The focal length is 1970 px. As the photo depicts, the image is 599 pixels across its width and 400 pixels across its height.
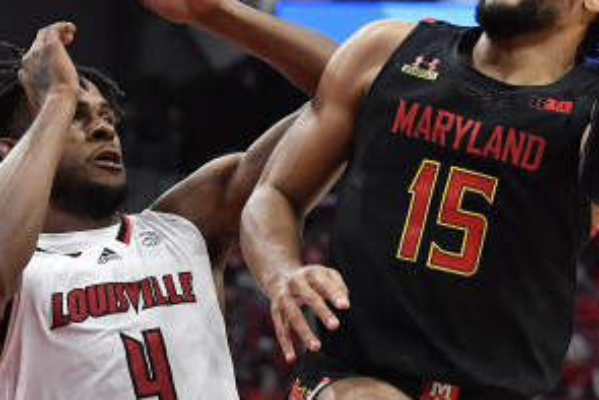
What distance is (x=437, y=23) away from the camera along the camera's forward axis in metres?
5.37

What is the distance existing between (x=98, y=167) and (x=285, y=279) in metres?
1.11

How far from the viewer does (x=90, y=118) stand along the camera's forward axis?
222 inches

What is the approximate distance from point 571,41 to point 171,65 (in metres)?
25.2

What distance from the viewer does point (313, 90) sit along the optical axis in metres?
5.56

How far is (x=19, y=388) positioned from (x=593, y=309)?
663 inches

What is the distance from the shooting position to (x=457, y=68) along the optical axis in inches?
202

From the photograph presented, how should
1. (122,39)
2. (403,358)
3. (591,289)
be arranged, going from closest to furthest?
1. (403,358)
2. (591,289)
3. (122,39)

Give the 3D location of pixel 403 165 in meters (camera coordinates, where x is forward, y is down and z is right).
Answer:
(5.01, -0.09, 0.26)

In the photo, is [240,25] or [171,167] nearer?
[240,25]

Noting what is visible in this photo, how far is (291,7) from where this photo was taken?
24581 millimetres

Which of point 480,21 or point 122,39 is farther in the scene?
point 122,39

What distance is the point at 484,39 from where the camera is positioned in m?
5.24

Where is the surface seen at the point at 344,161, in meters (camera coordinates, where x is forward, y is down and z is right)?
(5.28, -0.10, 0.12)

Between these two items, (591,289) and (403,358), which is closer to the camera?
(403,358)

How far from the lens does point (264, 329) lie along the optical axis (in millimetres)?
20463

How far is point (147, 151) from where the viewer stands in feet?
86.8

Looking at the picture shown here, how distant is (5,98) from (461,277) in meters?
1.66

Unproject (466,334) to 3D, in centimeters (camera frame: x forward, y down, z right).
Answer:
(488, 33, 41)

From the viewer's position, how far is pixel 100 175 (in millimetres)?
5620

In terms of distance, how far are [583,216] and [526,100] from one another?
12.9 inches

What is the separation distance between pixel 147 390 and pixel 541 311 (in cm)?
115

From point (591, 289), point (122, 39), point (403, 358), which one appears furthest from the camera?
point (122, 39)
